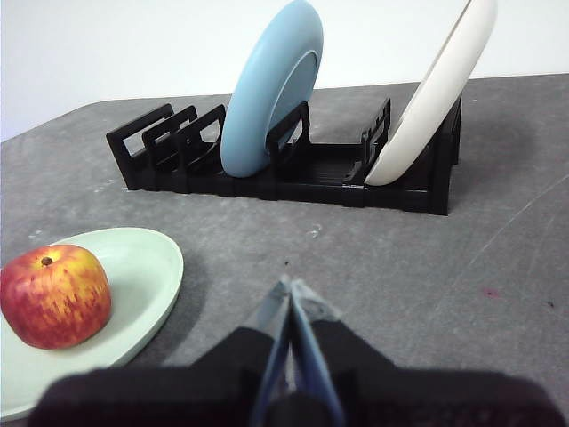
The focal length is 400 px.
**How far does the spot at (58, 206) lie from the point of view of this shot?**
524 mm

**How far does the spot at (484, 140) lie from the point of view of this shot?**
485 mm

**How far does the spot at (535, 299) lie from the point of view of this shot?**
274 mm

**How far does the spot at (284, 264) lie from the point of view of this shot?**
349 mm

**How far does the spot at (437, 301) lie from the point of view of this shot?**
287 mm

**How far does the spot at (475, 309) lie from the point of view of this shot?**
275 mm

